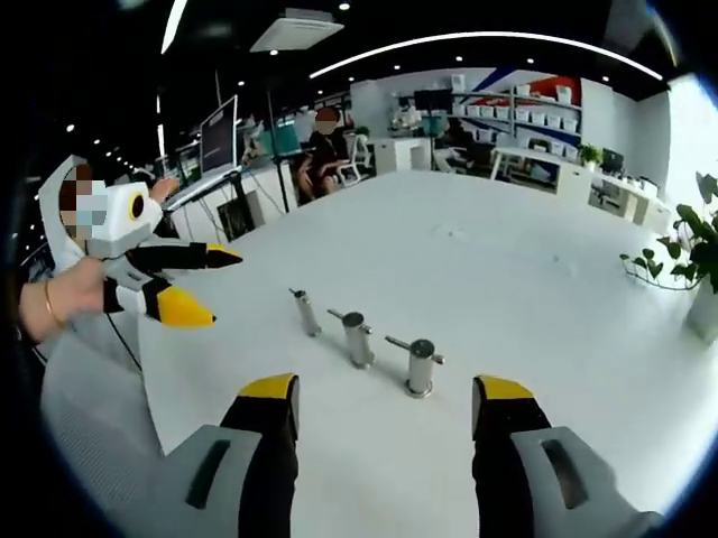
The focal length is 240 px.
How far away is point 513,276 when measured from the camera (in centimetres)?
33.1

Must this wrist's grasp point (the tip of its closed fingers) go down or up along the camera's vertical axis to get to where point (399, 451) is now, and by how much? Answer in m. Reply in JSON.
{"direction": "down", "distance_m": 0.085}

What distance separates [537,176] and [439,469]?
4.91 m

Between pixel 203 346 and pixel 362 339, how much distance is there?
0.24 metres

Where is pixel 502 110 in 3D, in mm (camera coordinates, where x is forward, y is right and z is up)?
(3502, 2644, 3371)

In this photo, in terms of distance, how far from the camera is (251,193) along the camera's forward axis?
1.89m

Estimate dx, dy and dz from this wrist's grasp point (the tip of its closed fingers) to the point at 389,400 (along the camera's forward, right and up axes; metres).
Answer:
(0.074, 0.011, -0.056)

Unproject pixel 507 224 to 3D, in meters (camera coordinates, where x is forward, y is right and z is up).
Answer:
(0.486, 0.313, 0.115)

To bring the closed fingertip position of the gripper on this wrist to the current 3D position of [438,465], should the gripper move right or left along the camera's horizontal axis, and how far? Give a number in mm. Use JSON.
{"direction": "right", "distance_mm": 48}

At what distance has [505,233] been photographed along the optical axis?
45.1 cm

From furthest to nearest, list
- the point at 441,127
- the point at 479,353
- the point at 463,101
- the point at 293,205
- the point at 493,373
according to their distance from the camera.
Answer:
the point at 463,101 → the point at 441,127 → the point at 293,205 → the point at 479,353 → the point at 493,373

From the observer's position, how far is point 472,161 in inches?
150.40

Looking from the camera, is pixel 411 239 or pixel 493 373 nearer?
pixel 493 373

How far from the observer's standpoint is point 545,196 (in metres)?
0.68

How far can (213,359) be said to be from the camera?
0.806 feet

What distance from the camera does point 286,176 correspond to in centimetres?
195.8

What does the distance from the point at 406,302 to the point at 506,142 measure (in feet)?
16.16

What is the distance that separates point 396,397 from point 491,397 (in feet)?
0.46

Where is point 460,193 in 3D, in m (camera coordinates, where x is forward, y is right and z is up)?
(0.703, 0.281, 0.261)

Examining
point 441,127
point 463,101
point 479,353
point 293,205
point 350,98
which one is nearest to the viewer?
point 479,353

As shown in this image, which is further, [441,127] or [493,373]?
[441,127]

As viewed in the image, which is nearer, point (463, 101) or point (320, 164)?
point (320, 164)

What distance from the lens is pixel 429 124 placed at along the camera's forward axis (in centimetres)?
338.2

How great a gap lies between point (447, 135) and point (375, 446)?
475.3 cm

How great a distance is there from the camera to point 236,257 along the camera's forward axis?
247mm

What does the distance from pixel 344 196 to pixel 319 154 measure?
1758 mm

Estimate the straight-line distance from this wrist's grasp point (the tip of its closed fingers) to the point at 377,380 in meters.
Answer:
0.10
